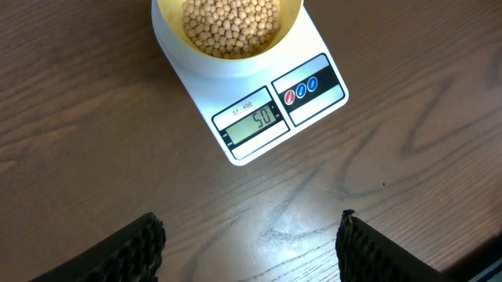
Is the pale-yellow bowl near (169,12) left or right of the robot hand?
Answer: Left.
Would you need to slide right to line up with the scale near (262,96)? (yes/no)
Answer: Yes.
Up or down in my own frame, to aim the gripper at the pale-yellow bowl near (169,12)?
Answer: Up.
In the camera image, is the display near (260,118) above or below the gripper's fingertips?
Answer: Above.
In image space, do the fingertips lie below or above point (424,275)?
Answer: Above.
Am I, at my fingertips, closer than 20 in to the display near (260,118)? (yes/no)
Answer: Yes.
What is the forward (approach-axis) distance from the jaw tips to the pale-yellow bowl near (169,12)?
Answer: 16.3 cm.
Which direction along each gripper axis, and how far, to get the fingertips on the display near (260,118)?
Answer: Right by 0.9 cm, down by 2.6 cm, forward by 18.4 cm.
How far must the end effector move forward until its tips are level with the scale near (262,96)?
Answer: 19.0 cm.
